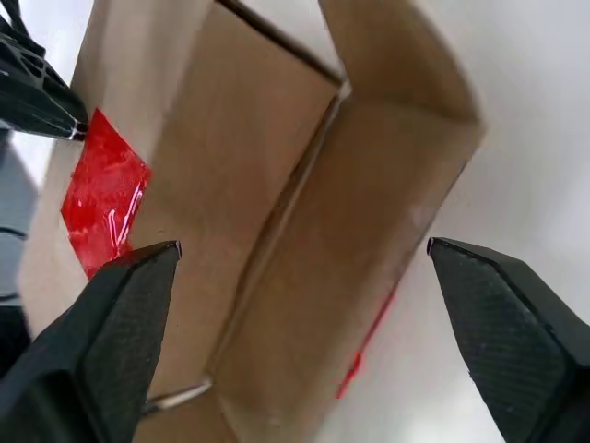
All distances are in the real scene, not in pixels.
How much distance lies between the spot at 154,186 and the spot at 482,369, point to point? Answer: Roughly 9.7 centimeters in a straight line.
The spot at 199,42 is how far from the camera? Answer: Approximately 9.9 centimeters.
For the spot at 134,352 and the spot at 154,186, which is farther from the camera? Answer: The spot at 154,186 lies farther out.
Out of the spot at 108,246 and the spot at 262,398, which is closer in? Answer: the spot at 108,246
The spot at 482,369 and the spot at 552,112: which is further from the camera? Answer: The spot at 552,112 is the farther one.
